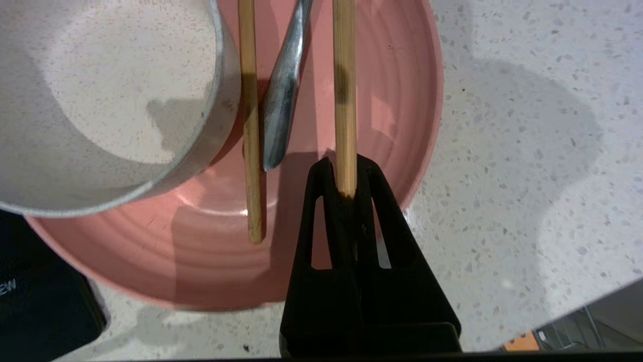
| the cream bowl at pixel column 100, row 100 observed depth (millimetres) | 169 |
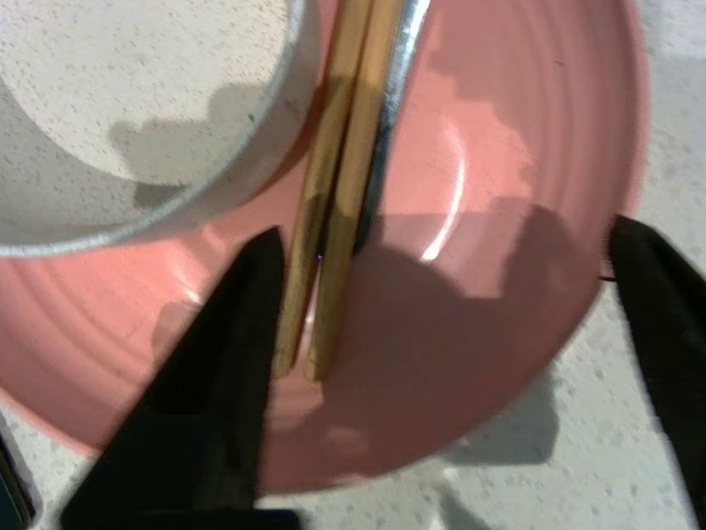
| point column 210, row 116 observed depth (millimetres) | 172 |
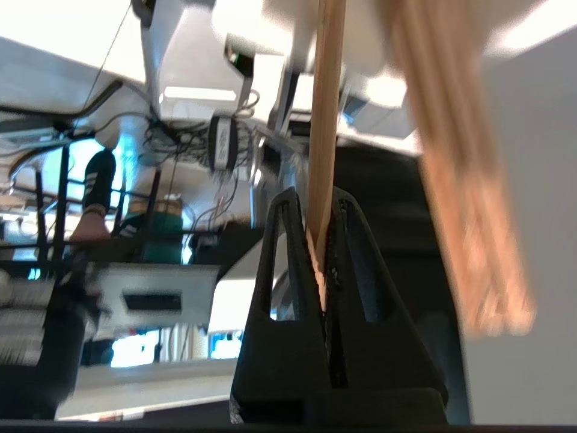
| point column 132, row 60 observed depth (millimetres) | 949 |
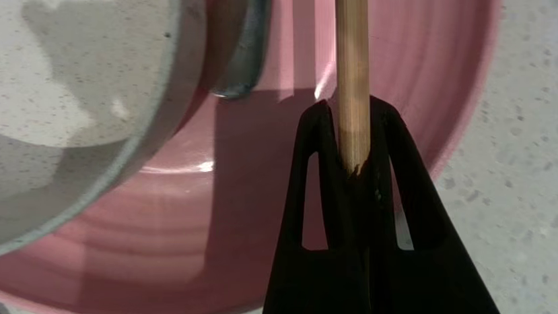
| the cream-white bowl at pixel column 17, row 58 observed depth (millimetres) | 151 |
